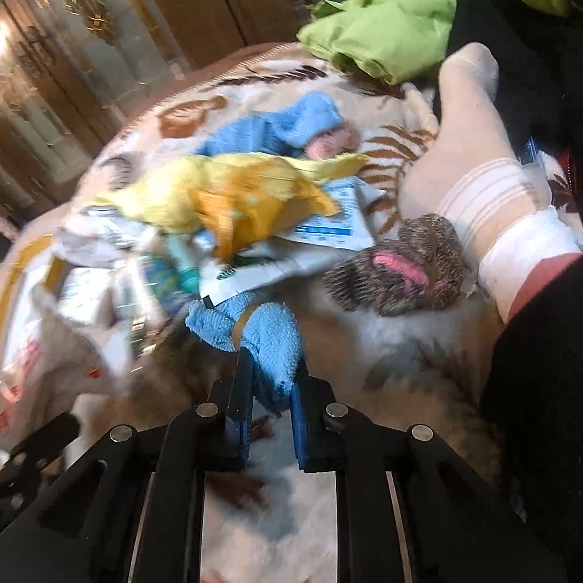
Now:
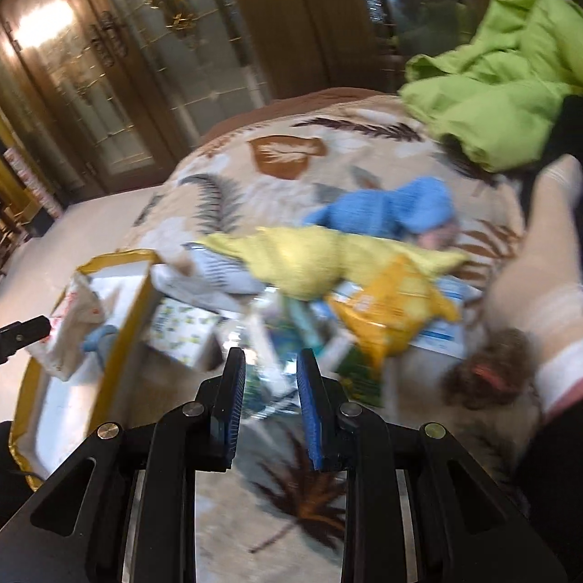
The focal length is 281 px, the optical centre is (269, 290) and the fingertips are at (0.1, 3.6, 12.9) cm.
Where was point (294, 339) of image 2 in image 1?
[166, 269]
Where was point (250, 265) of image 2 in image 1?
[122, 209]
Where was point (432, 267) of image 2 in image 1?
[314, 167]
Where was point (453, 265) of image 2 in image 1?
[343, 163]
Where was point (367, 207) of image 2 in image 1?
[243, 131]
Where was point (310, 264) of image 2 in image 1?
[171, 189]
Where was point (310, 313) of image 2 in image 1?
[194, 245]
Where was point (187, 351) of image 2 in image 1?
[87, 309]
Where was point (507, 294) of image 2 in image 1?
[420, 185]
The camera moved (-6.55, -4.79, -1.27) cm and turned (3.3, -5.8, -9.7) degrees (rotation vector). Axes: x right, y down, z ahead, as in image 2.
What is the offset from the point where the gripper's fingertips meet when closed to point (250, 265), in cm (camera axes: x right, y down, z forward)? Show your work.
In image 1: (122, 209)
Lens distortion: too large to triangulate
Depth by eye: about 21.2 cm
Right of the camera = (x - centre x) * depth / focal length = (250 - 269) * 21.2 / 281 = -1.4 cm
Down from the camera = (y - centre y) * depth / focal length = (265 - 290) * 21.2 / 281 = -1.9 cm
From the fingertips = (right, down, depth) - fingertips = (-1.4, -1.9, 21.2) - (0.1, 3.6, 12.9) = (-1.5, -5.5, 8.3) cm
Is that point where the fingertips would close? no
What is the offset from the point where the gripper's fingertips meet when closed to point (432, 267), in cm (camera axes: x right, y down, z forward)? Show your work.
In image 1: (314, 167)
Lens distortion: too large to triangulate
Depth by eye: about 18.8 cm
Right of the camera: about 12.4 cm
Down from the camera: about -1.8 cm
From the fingertips = (right, down, depth) - fingertips = (12.4, -1.8, 18.8) - (0.1, 3.6, 12.9) = (12.3, -5.4, 5.9) cm
Is that point where the fingertips would close? no
